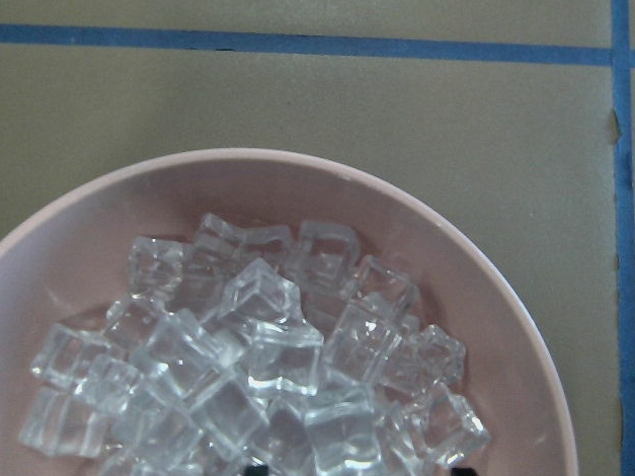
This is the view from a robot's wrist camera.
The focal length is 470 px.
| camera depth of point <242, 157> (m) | 0.141 |
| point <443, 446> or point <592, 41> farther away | point <592, 41> |
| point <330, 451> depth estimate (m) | 0.171 |
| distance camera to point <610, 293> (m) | 0.242 |
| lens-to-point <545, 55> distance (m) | 0.249 |
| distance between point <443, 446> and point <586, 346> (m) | 0.111 |
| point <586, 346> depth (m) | 0.240 |
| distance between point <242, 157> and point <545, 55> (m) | 0.195 |
